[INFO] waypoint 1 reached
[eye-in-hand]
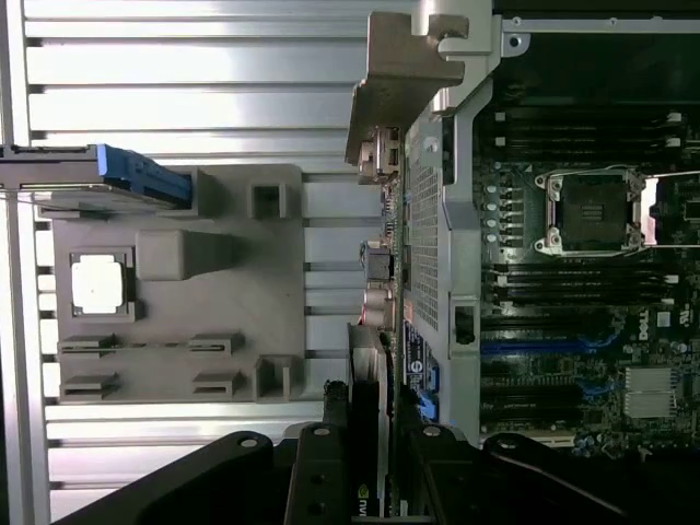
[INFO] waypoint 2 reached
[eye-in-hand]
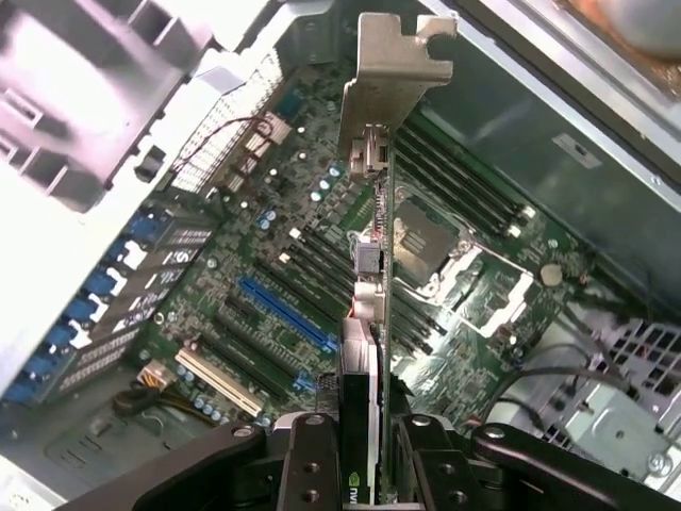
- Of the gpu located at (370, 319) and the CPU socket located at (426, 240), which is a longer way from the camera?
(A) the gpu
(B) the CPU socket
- B
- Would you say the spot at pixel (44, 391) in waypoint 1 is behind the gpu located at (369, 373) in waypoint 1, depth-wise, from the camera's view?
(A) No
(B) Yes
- B
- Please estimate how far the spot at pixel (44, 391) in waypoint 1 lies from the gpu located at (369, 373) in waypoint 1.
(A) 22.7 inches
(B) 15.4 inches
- B
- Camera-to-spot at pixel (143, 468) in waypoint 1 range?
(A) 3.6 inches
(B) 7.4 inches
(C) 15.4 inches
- C
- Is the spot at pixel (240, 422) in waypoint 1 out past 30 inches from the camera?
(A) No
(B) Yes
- A
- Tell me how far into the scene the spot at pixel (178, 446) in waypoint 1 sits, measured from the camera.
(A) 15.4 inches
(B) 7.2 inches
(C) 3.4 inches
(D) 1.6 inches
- A
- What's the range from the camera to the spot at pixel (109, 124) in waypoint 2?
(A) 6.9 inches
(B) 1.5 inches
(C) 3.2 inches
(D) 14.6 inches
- D
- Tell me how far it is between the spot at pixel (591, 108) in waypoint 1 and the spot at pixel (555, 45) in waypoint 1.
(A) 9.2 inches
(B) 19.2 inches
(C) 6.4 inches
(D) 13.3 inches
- C
